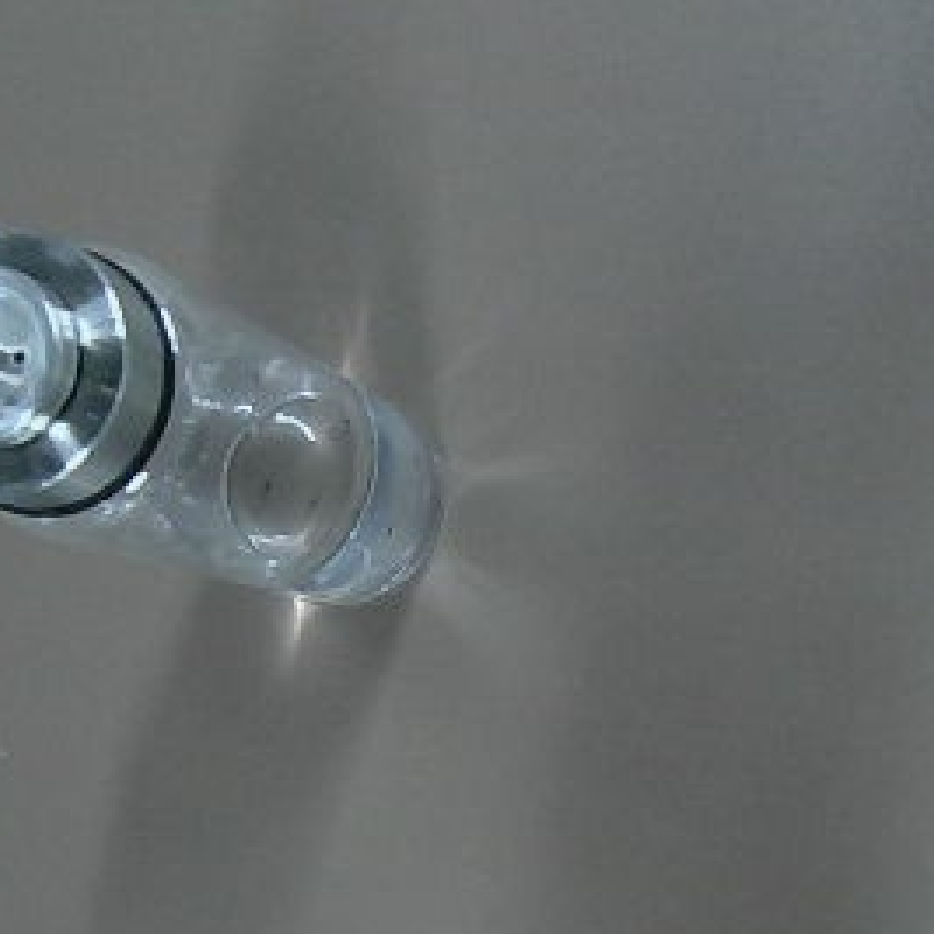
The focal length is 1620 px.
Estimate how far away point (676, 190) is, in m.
0.443
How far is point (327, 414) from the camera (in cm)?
38.2
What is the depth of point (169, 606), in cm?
47.0
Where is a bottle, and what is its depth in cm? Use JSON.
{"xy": [82, 397], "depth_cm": 29.8}
